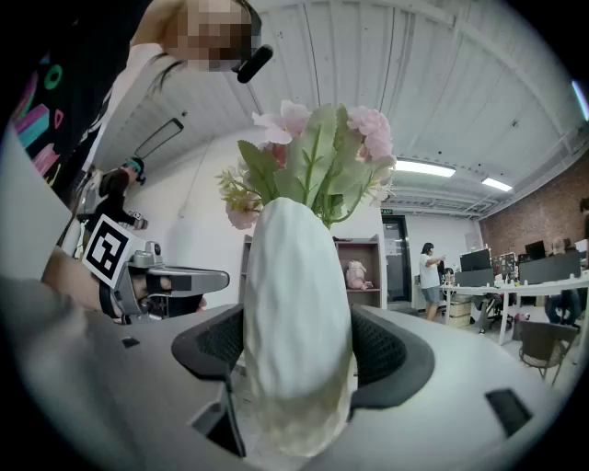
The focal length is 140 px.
**I'd like to know which is nearer the camera: the surface at 297,315 or the surface at 311,191.**
The surface at 297,315

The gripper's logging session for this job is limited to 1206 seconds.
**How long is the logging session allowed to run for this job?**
The logging session is limited to 1206 seconds.

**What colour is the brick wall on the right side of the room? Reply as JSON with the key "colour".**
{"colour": "brown"}

**depth of the surface at 220,337**
6.4 centimeters

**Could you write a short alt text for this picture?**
A fisheye view of a gripper holding a white vase of flowers in a busy office.

**If I drew a straight line from the white vase at 297,295 to the surface at 297,315, how long would it be?**
1.1 centimeters

**In this picture, how far from the camera is the white vase at 297,295?**
7.7 centimeters

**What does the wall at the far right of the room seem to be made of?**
Brick

